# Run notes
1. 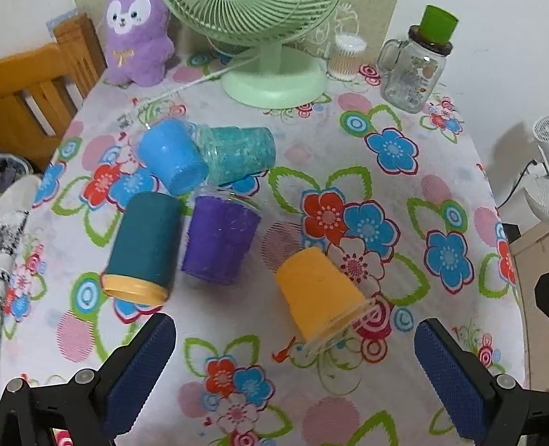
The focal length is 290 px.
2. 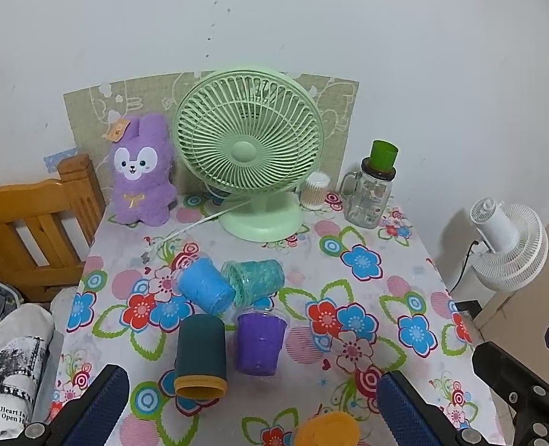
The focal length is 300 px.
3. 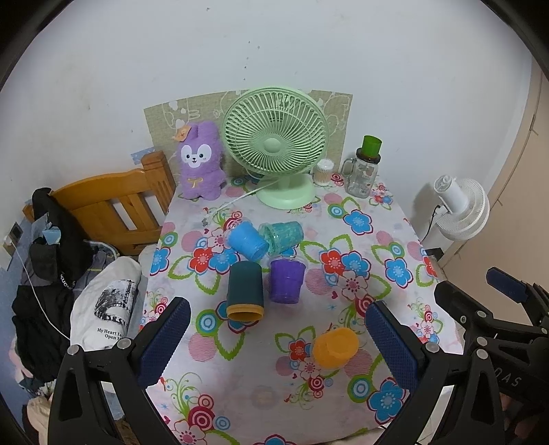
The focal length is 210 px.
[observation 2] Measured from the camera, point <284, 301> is 47.1 cm away.
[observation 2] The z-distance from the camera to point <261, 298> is 44.7 cm.
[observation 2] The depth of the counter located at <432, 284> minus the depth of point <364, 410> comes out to 19.6 cm.
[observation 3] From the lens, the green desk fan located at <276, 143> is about 37.1 cm away.
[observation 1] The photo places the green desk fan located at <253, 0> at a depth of 22.4 cm.
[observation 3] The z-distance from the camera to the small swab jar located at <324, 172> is 59.7 cm.
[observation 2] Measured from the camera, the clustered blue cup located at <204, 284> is 41.7 cm away.
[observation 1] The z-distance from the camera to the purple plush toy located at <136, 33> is 34.7 cm.
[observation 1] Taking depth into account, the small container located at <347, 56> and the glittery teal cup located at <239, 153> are 27.8 cm apart.
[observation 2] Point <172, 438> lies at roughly 28.7 cm from the camera.
